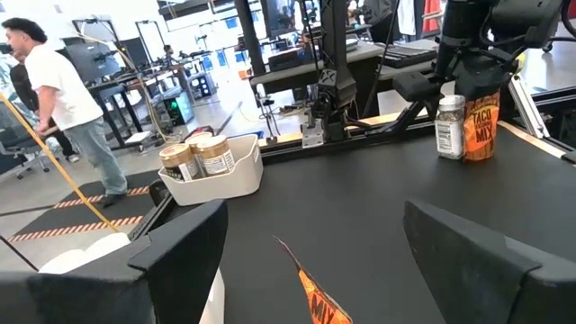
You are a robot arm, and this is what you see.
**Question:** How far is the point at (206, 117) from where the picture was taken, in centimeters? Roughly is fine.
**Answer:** I'd estimate 414 centimeters.

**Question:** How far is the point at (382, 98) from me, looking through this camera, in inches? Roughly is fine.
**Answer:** I'd say 40 inches.

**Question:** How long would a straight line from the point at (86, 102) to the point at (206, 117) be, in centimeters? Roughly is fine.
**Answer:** About 194 centimeters apart.

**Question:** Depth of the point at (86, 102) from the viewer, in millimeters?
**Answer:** Roughly 2248 millimeters.

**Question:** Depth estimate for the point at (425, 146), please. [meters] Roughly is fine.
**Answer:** Approximately 0.59 meters.

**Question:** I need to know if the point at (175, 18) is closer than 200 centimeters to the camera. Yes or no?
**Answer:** no

